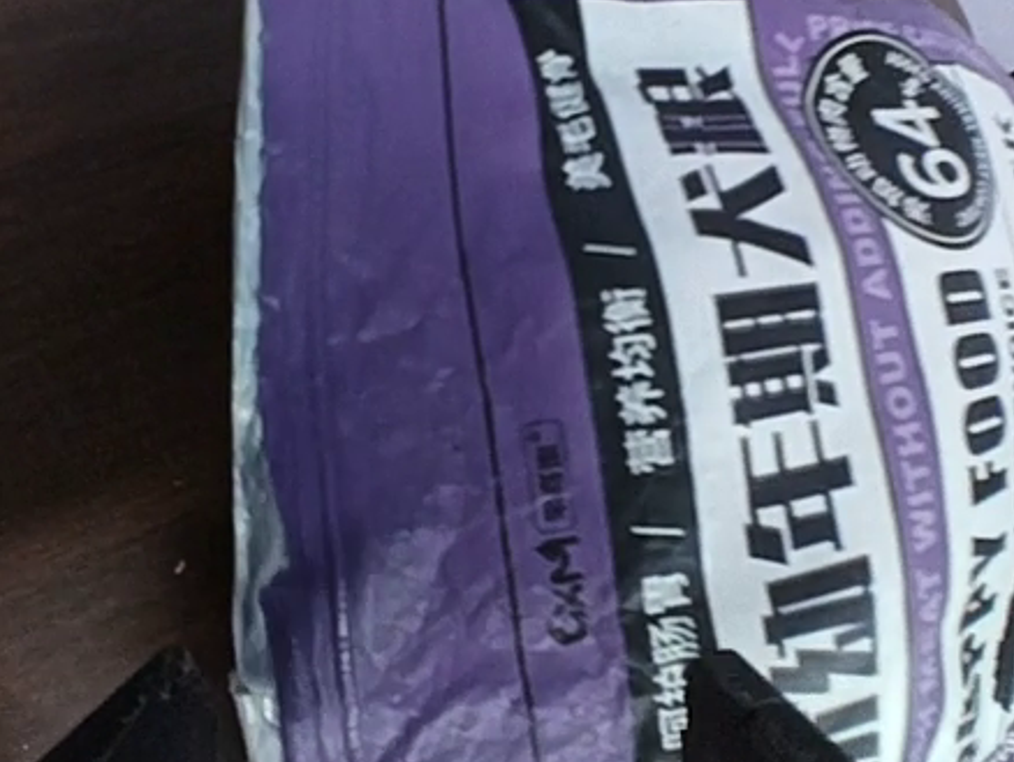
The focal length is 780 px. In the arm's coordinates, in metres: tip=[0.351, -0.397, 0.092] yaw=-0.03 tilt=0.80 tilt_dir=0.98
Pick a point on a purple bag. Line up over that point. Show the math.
Purple bag: at (665, 343)
Spot straight below the gripper: (366, 654)
Offset right in the picture ≈ 0.051 m
Offset up in the picture ≈ 0.054 m
Picture right, in the arm's axes = (cos(yaw), sin(yaw)) = (cos(-0.03), sin(-0.03)) = (1.000, -0.030)
Picture up, in the arm's axes = (-sin(yaw), cos(yaw)) = (0.030, 1.000)
Move = offset right · picture right + offset up · picture up = 0.051 · (1.000, -0.030) + 0.054 · (0.030, 1.000) = (0.053, 0.052) m
Target = tip + move = (0.351, -0.397) + (0.053, 0.052) = (0.404, -0.345) m
Length of the move = √(0.053² + 0.052²) = 0.074 m
Lined up before the move (within 0.02 m)? 0.074 ≥ 0.02, so no
